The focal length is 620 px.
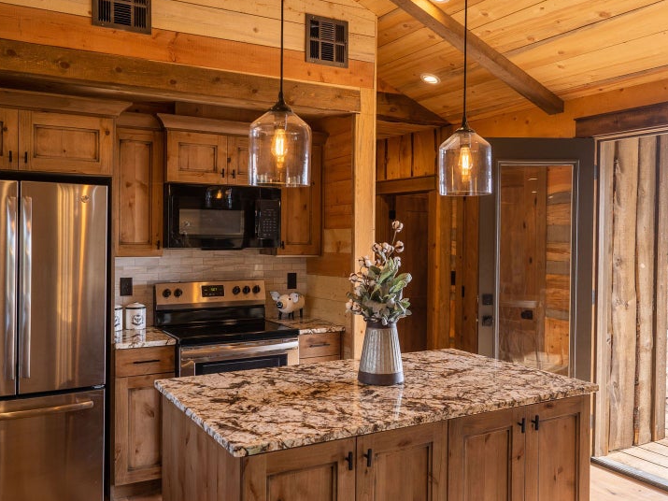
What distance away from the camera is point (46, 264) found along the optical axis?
11.1ft

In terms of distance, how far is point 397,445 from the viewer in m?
2.05

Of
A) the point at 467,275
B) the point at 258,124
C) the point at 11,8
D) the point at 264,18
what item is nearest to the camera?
the point at 258,124

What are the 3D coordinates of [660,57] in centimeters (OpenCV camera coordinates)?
(183, -108, 337)

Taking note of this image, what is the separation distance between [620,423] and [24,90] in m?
4.43

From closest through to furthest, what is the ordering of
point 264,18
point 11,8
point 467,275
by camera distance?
point 11,8 → point 264,18 → point 467,275

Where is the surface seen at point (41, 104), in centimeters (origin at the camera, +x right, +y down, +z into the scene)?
(-155, -78, 341)

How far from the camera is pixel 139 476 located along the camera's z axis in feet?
12.1

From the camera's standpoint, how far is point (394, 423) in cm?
197

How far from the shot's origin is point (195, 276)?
446 cm

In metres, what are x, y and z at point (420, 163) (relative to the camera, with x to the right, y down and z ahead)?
(0.80, -0.80, 5.66)

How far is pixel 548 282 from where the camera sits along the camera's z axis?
13.6 ft

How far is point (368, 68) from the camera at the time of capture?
13.6 ft

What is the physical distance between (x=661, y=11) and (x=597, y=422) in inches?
107

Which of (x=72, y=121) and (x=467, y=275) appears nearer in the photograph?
(x=72, y=121)

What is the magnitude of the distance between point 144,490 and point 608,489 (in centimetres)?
282

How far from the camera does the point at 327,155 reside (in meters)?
4.58

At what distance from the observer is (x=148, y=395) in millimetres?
3702

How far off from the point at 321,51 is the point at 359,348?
1.94 meters

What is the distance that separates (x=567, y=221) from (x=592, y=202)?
8.4 inches

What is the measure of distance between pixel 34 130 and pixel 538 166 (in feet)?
10.1

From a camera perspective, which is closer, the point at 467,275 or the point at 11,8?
the point at 11,8
